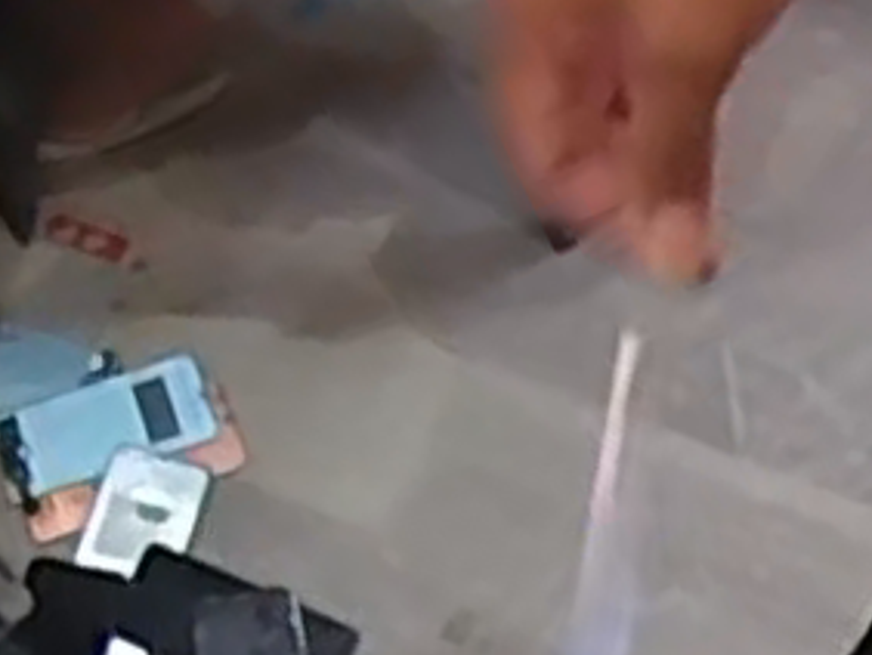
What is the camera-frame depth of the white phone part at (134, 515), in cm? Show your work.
Edge pixels: (169, 457), (124, 579)
True size across the view ≈ 9.1 cm
Size in pixels = √((169 - 124)² + (579 - 457)²) = 130 px
Focal length ≈ 1990 px
Depth = focal length · true size / size in pixels = 1990 · 9.1 / 130 = 139.3 cm
